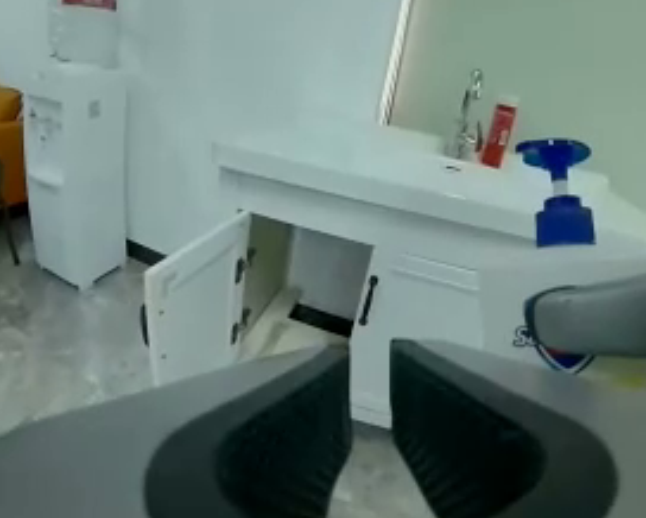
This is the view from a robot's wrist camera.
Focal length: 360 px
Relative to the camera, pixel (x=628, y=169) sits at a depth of 995 mm.
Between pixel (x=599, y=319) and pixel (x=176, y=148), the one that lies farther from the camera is pixel (x=176, y=148).
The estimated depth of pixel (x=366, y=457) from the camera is 1015 mm.
